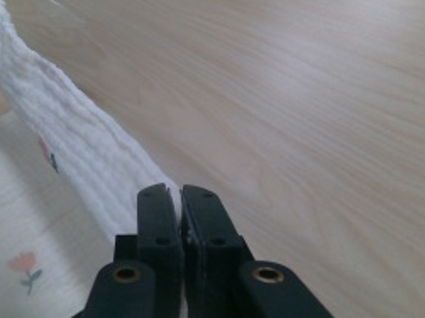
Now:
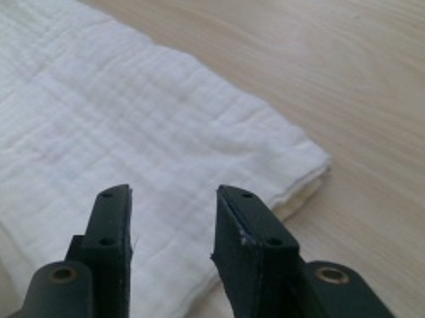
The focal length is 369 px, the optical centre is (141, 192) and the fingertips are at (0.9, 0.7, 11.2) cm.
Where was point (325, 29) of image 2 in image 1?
[278, 171]
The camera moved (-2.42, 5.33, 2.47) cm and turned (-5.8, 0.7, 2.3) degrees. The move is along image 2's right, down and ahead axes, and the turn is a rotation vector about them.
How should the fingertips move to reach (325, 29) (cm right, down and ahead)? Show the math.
In image 1: (278, 171)
Lens distortion: small
Corrected for the turn = (278, 171) rotated by (5.8, -0.7, -2.3) degrees = (273, 128)
Shift in y = 128 - 29 = 99 px
Pixels from centre = 128 - 192 = -64 px
Depth = (focal length * move down - pixels from centre * move ahead) / shift = (369 * 5.33 - (-64) * 2.47) / 99 = (1966.77 - (-158.08)) / 99 = 2124.85 / 99 = 21.5 cm
Right of the camera = (x - centre x) * depth / focal length = (325 - 141) * 21.5 / 369 = 10.7 cm
Down from the camera = (y - centre y) * depth / focal length = (29 - 192) * 21.5 / 369 = -9.5 cm
From the fingertips = (right, down, depth) - fingertips = (10.7, -9.5, 21.5) - (0.9, 0.7, 11.2) = (9.8, -10.2, 10.3) cm
Between the fingers? no
